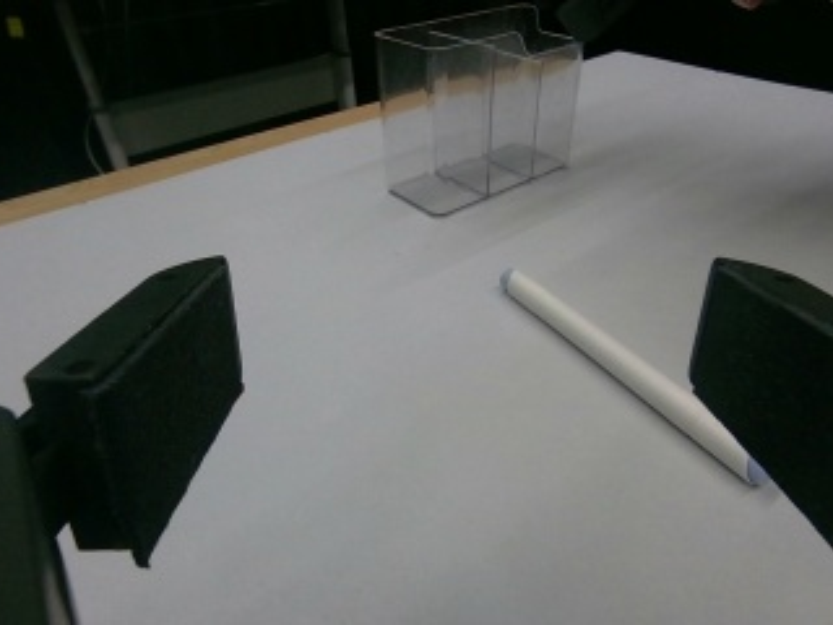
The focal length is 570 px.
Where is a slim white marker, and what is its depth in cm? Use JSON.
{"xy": [670, 399], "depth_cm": 21.8}
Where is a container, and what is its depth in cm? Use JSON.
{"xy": [477, 74], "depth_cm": 32.7}
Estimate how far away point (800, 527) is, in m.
0.184
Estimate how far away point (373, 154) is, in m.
0.454
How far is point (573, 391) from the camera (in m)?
0.238
